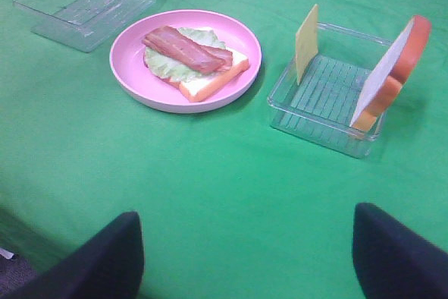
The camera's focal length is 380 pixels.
Input: Would the centre of the photo get closer to the plate seen at column 145, row 87 if the plate seen at column 145, row 87 were nudged slightly leftward?
Output: no
Input: If the image centre were the origin and the x-axis pointed left, would the plate seen at column 145, row 87's x value be negative or positive?
Output: positive
